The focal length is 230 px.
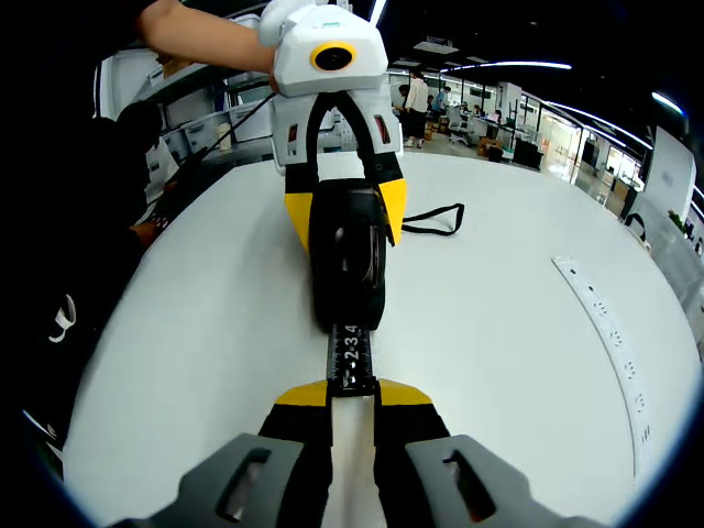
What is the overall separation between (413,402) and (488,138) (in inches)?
202.37

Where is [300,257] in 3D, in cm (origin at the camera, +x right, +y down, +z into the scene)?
(-5.3, -1.4, 22.0)

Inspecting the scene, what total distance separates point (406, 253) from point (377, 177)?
0.286 ft

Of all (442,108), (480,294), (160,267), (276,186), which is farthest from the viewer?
(442,108)

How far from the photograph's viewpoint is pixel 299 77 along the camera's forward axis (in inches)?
4.47

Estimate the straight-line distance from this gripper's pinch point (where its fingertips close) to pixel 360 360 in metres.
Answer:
0.011

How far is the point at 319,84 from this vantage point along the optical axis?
0.122m

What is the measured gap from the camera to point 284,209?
0.300m

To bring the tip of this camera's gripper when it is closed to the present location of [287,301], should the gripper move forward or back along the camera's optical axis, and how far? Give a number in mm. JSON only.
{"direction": "forward", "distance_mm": 53}

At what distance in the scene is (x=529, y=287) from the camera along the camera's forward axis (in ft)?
0.589

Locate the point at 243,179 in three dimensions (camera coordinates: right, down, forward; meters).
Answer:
(-0.239, -0.196, 0.427)

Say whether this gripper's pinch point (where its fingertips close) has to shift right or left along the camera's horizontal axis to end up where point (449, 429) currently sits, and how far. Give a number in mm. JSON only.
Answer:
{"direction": "right", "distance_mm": 49}

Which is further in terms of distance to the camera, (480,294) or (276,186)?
(276,186)

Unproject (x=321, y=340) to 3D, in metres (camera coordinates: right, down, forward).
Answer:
(-0.023, 0.047, 0.153)

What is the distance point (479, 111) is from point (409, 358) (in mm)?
6179

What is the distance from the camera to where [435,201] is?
308 millimetres

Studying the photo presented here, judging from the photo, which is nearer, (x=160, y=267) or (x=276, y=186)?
(x=160, y=267)

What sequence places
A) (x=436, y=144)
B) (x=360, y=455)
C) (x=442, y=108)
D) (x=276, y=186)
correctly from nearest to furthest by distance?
(x=360, y=455), (x=276, y=186), (x=436, y=144), (x=442, y=108)

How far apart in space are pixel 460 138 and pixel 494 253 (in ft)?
16.178

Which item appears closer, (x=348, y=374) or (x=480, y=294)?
(x=348, y=374)

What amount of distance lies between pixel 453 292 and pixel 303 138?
168mm

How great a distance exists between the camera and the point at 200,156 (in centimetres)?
72.7

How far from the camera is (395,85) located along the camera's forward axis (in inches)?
154.74

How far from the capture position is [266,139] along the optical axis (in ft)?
3.415

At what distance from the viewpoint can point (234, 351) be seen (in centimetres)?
14.3

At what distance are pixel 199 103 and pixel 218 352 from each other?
106.96 inches

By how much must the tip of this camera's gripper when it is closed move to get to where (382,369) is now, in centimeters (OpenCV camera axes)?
(1.2, -0.1, 1.0)
